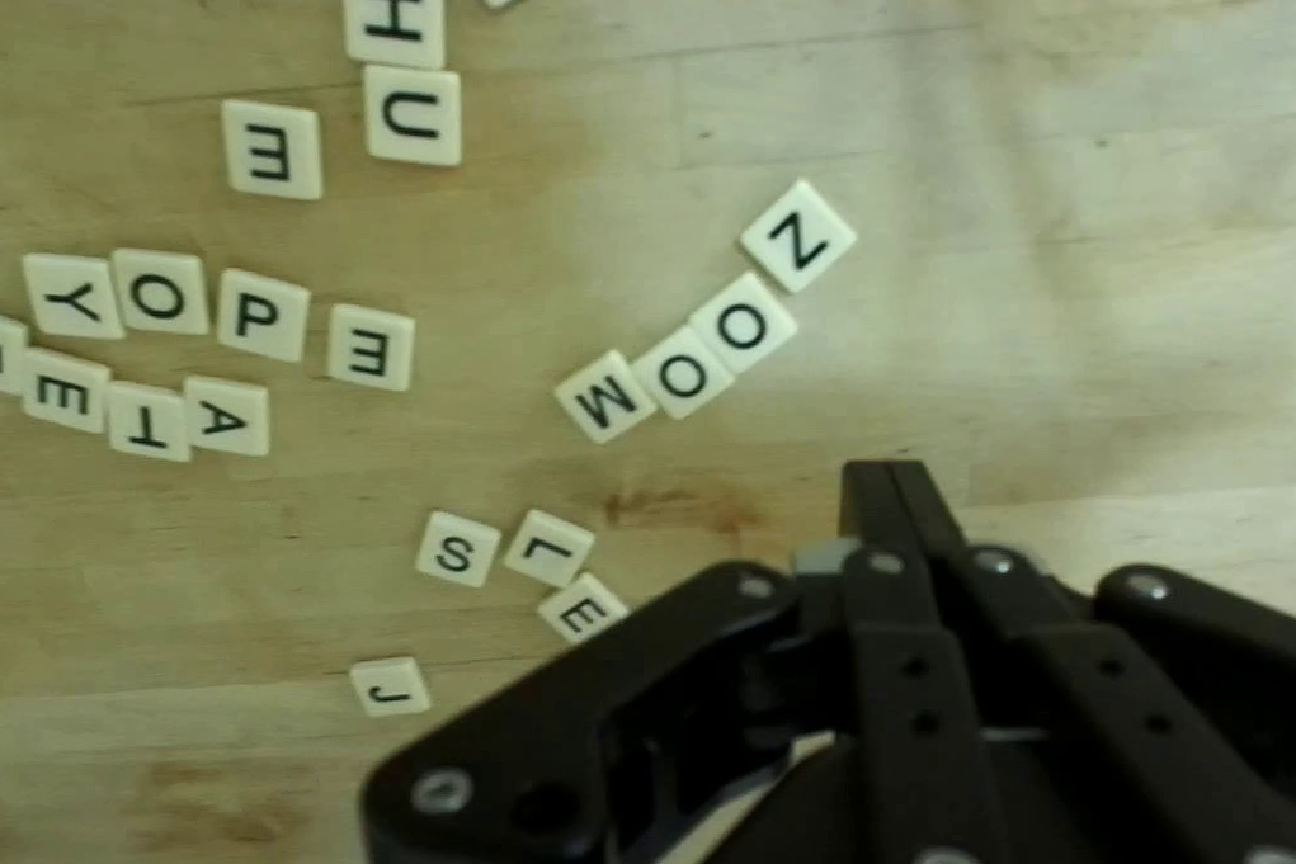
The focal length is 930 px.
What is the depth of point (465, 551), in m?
0.247
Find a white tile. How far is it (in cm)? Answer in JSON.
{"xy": [273, 132], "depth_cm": 19.3}
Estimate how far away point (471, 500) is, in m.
0.243
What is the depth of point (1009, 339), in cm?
21.9
